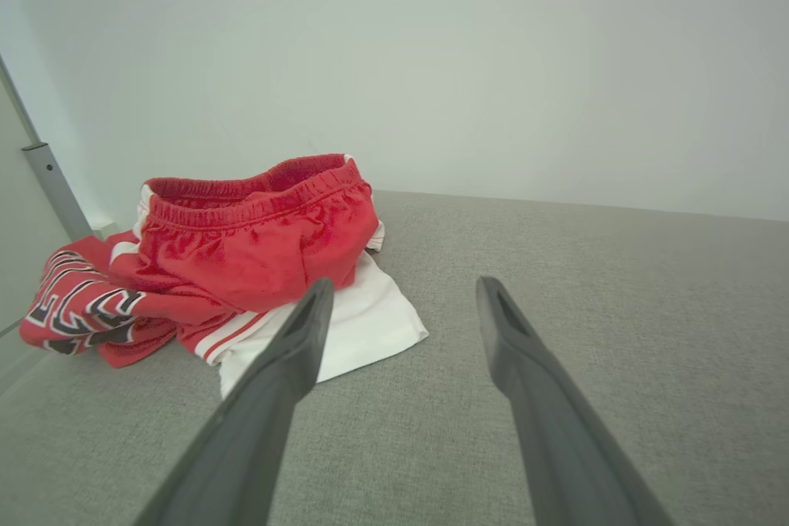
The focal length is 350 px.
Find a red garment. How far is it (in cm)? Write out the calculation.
Location: (226, 250)
Endpoints: (39, 291), (364, 245)
Span in the image = sqrt((364 - 39)**2 + (291 - 245)**2) = 328 px
Actual span ~ 22.9 cm
Depth = focal length * actual span / span in the image = 350 * 22.9 / 328 = 24.4 cm
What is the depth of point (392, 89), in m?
0.604
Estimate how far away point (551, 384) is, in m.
0.073
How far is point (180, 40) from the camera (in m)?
0.625
